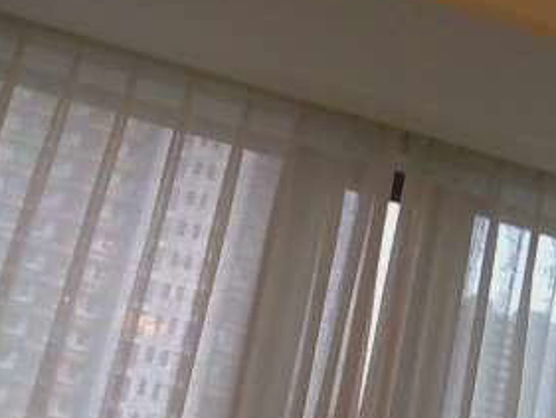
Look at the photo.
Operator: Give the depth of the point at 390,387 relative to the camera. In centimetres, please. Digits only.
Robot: 249
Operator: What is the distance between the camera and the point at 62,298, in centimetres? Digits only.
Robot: 232
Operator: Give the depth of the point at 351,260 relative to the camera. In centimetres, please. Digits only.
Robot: 258
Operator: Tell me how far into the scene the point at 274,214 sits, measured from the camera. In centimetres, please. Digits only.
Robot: 255
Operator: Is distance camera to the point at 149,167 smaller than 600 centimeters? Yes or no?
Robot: Yes.
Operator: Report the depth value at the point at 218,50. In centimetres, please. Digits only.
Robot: 225
